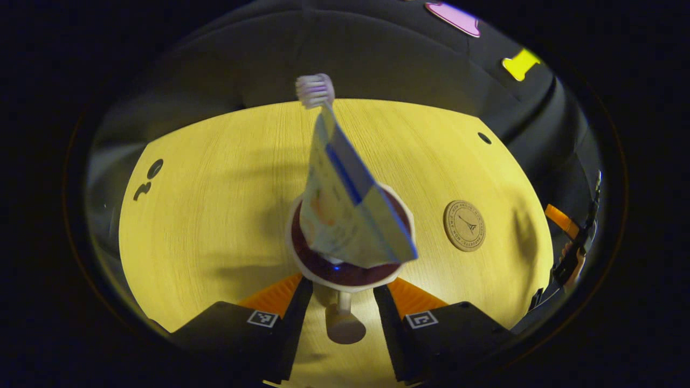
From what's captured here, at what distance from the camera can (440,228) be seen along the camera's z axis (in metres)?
0.203

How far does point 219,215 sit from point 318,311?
0.529 feet

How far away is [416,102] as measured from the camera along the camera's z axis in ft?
1.139

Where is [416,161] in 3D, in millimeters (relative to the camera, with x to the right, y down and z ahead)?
(118, -64, 255)

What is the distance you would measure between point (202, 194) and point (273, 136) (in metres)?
0.139

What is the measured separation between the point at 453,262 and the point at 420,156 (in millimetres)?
195

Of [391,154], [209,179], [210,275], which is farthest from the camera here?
[391,154]

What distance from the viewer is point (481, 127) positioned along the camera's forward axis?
0.383 meters

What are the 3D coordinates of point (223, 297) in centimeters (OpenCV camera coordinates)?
(-12.7, 12.2, 11.9)

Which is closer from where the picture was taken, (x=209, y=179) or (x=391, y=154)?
(x=209, y=179)

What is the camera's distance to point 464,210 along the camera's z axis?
217 mm

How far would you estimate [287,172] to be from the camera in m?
0.203

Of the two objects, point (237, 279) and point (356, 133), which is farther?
point (356, 133)

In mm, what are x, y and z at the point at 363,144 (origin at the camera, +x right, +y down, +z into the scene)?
(32, -92, 255)

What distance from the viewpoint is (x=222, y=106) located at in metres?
0.227

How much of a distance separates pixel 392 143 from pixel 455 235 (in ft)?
0.623

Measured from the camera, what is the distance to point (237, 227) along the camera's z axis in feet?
0.526

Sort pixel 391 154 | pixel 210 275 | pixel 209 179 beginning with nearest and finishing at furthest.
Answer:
pixel 210 275
pixel 209 179
pixel 391 154

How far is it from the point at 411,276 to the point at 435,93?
1.462 ft

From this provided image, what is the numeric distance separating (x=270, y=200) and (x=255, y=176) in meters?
0.044

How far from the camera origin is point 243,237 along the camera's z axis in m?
0.157

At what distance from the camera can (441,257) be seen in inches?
7.08

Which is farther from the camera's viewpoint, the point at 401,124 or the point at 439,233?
the point at 401,124
